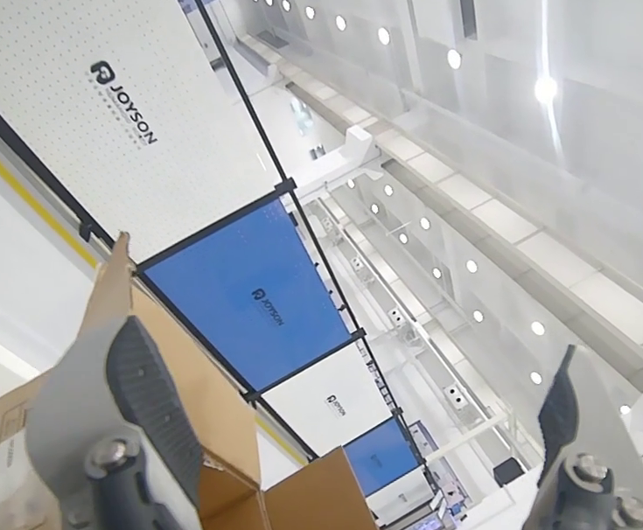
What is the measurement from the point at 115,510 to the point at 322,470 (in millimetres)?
484

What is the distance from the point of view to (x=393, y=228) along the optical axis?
27.437 feet

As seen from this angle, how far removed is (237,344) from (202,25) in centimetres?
196.7

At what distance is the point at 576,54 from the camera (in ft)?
15.409

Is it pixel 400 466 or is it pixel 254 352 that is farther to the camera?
pixel 400 466

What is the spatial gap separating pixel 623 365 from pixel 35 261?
240.81 inches

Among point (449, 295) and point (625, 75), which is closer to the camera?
point (625, 75)

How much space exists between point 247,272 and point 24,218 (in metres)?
1.223

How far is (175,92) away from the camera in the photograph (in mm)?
2213

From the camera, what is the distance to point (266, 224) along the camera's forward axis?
8.915ft

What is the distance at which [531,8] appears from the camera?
4.900 metres

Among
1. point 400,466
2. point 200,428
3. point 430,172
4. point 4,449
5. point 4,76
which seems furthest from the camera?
point 430,172

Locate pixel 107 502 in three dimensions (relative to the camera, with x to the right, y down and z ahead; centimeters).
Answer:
(-3.8, 4.1, 6.9)

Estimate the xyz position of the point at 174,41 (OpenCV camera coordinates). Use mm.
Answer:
(-676, -1023, 2112)

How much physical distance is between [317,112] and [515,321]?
17.400 ft

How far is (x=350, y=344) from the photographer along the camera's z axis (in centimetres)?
352.3

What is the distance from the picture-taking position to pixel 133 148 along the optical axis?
226.6cm

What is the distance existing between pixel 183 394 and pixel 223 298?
2.499 meters

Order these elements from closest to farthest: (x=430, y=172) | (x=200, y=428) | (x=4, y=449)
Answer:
(x=4, y=449)
(x=200, y=428)
(x=430, y=172)

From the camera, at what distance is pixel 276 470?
328.7cm

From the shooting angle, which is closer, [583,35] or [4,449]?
[4,449]

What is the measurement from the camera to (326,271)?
3.083 metres

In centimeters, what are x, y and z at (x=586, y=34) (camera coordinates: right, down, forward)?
(283.0, -249.2, 451.2)
